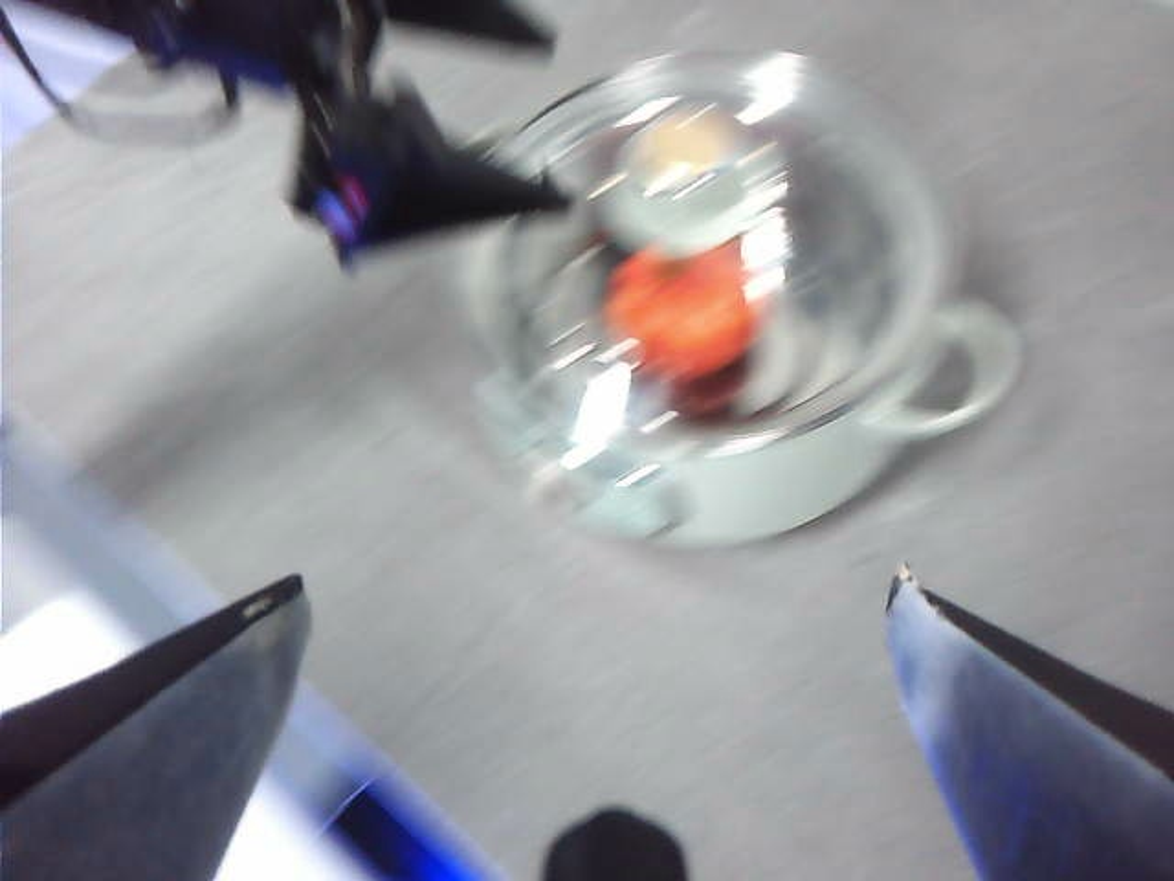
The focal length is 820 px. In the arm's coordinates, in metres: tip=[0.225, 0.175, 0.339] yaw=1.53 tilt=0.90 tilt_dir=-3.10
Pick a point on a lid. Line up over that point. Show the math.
Lid: pixel (740, 274)
Where the gripper would land: (659, 815)
Offset right in the image: about 0.052 m
Offset up in the image: about 0.246 m
Image right, in the arm's axes = (cos(yaw), sin(yaw)) = (cos(1.53), sin(1.53)) = (0.041, 0.999)
Image up, in the arm's axes = (-sin(yaw), cos(yaw)) = (-0.999, 0.041)
Move = offset right * image right + offset up * image up = 0.052 * (0.041, 0.999) + 0.246 * (-0.999, 0.041) = (-0.244, 0.062) m
New position = tip + move = (0.225, 0.175) + (-0.244, 0.062) = (-0.019, 0.237) m
Length of the move = sqrt((-0.244)^2 + 0.062^2) = 0.252 m
Already lined up (within 0.02 m)? 0.252 >= 0.02, so no
